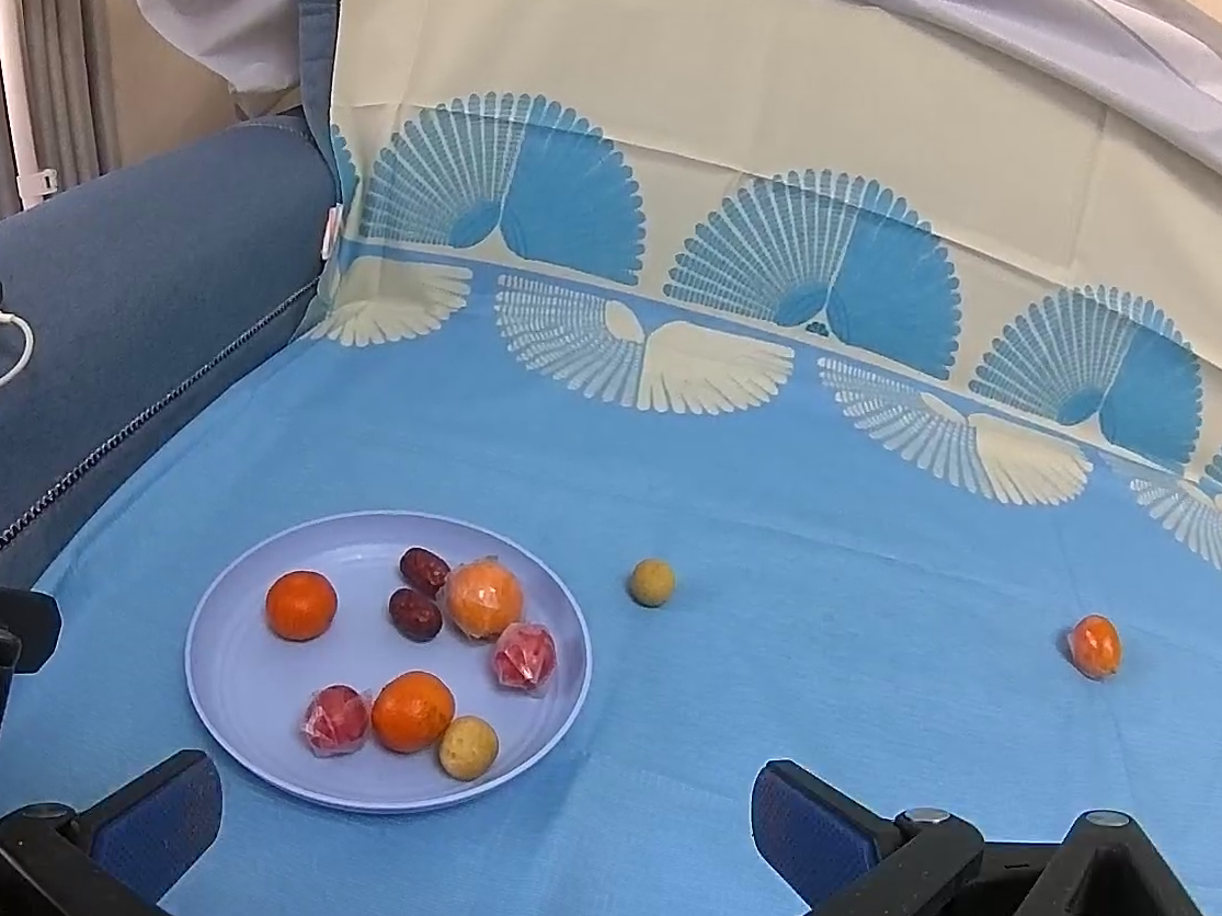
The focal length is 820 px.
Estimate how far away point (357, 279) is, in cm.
72.1
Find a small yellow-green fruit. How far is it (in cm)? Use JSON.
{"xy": [649, 584], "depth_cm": 45.1}
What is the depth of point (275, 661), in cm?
39.8
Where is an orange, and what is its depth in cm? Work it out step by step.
Position in the image: (412, 713)
Opposite edges: (381, 742), (442, 681)
Apparent span = √((442 − 381)² + (742 − 681)²) = 86 px
True span ≈ 3.8 cm
Depth = focal length × true span / apparent span = 820 × 3.8 / 86 = 36.2 cm
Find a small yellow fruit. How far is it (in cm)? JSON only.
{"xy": [467, 747], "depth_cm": 34.6}
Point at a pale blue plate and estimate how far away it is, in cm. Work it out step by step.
Position in the image: (253, 684)
Opposite edges: (185, 662), (590, 662)
Apparent span = 590 − 185 = 405 px
True span ≈ 19.4 cm
Depth = focal length × true span / apparent span = 820 × 19.4 / 405 = 39.3 cm
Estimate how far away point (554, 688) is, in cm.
38.5
